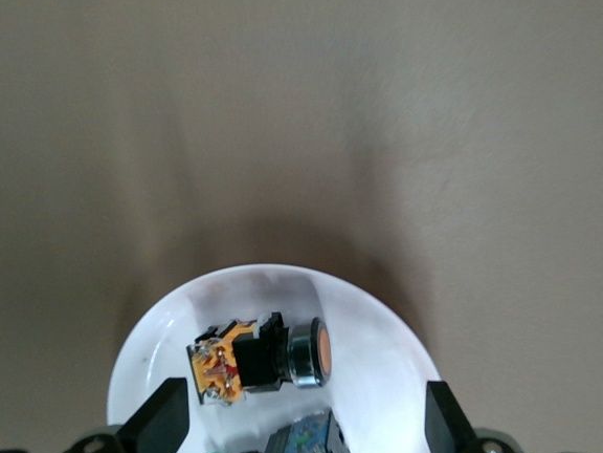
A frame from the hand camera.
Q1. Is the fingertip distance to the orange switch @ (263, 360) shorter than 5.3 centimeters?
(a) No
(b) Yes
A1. b

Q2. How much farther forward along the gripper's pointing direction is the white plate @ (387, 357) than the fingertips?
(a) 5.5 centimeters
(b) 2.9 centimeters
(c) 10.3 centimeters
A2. a

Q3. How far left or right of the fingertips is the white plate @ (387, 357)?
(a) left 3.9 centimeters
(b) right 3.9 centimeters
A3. b

